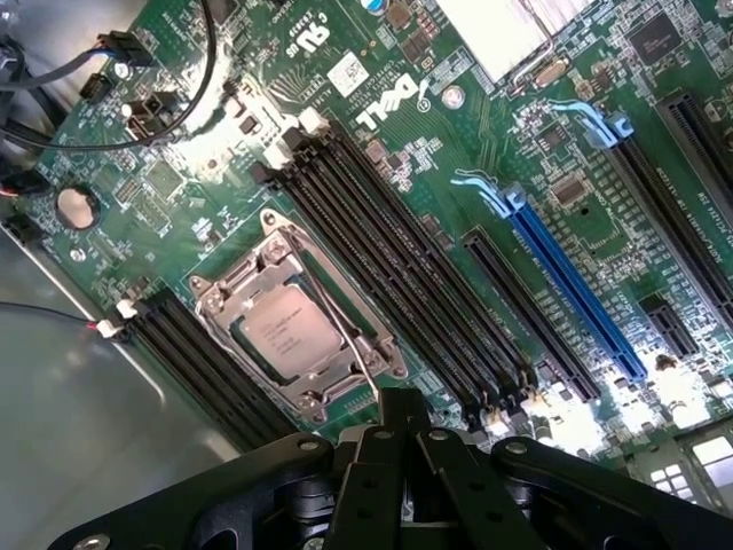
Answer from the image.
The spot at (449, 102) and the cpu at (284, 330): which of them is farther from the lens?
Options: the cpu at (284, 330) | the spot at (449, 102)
the cpu at (284, 330)

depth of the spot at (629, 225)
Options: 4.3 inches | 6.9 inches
6.9 inches

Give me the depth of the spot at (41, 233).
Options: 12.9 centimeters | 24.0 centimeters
24.0 centimeters

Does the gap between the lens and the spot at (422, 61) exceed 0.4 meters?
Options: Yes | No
No

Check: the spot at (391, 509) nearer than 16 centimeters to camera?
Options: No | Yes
Yes

